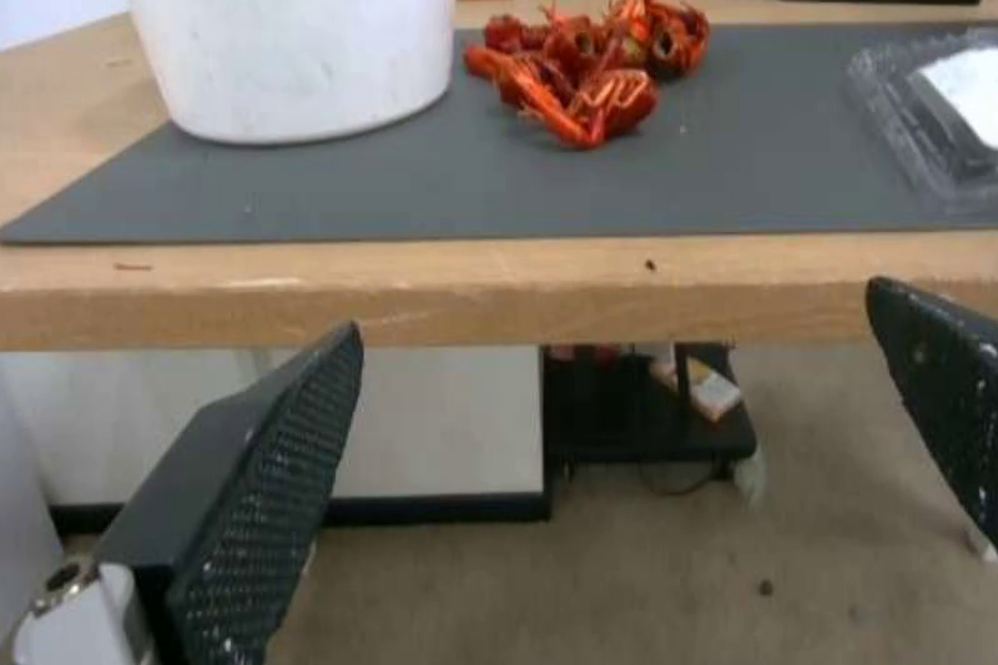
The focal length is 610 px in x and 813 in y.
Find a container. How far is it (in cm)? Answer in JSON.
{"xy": [292, 26], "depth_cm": 32.3}
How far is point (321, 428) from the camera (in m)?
0.097
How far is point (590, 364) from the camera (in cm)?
140.0
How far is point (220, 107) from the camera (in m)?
0.342
